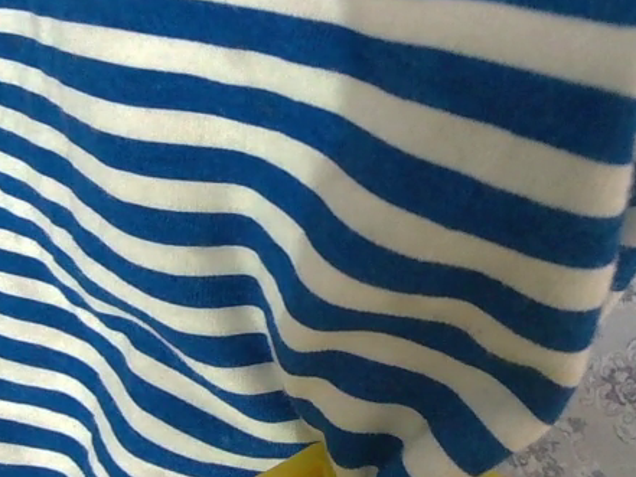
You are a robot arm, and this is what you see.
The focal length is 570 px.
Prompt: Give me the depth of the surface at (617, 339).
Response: 32.7 cm

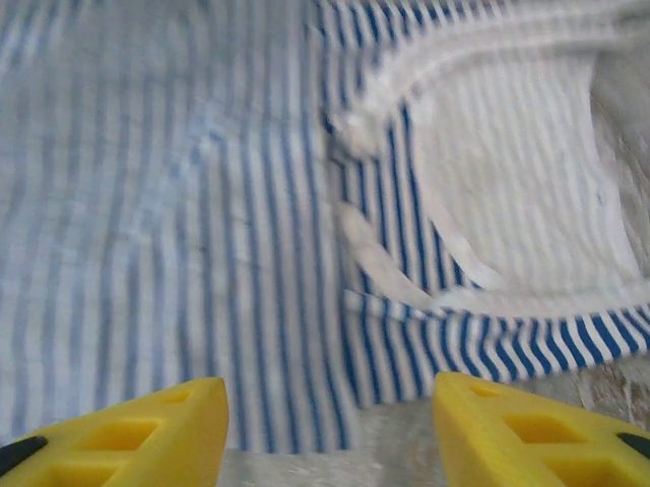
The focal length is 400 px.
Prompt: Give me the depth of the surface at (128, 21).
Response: 20.0 cm

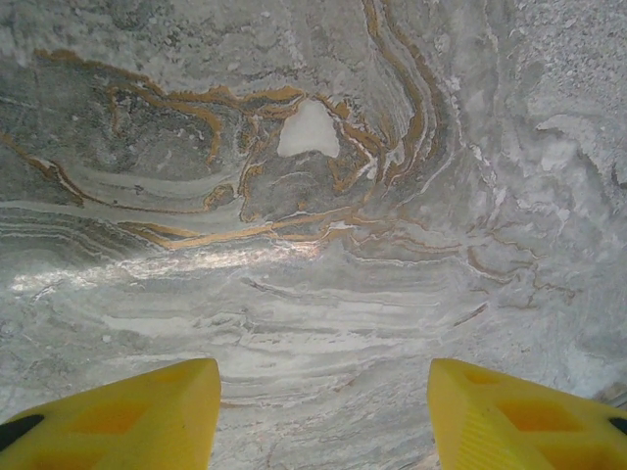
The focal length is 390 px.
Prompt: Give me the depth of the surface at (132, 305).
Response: 11.7 cm

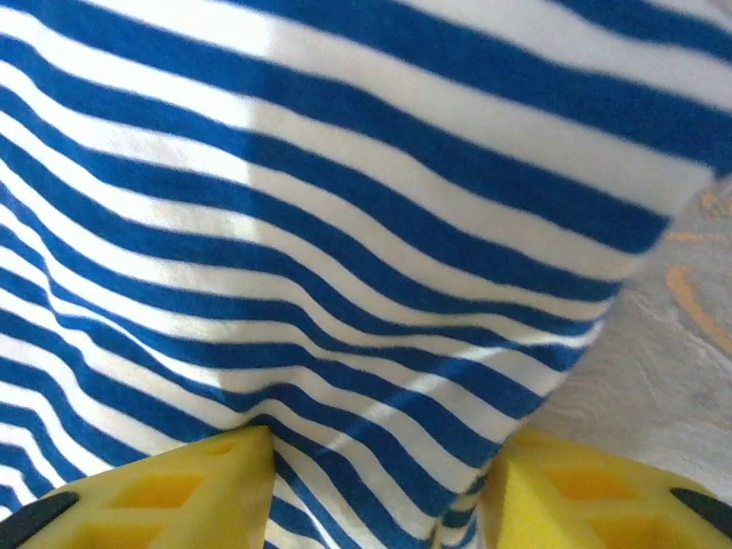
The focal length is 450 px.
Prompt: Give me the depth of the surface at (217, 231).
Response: 7.8 cm

